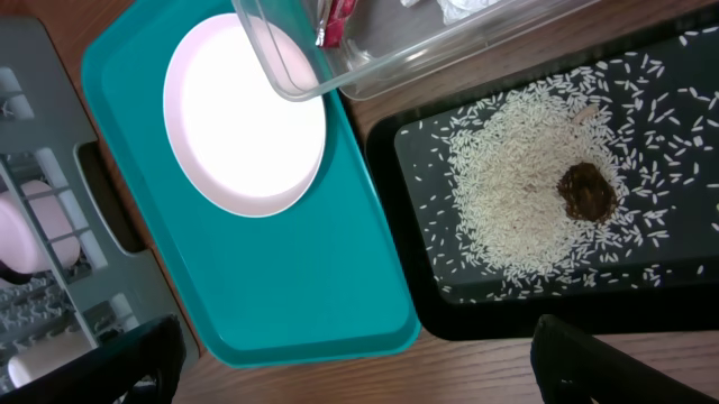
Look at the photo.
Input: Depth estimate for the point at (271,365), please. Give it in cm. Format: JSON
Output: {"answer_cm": 42.9}
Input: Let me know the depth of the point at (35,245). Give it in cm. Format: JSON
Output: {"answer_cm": 41.4}
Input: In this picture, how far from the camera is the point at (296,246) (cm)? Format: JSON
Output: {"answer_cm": 37.9}
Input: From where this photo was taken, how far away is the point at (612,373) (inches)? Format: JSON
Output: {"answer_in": 2.6}
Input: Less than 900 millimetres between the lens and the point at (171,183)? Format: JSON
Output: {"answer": true}
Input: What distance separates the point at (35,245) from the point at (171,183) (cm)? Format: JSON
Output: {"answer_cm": 16.8}
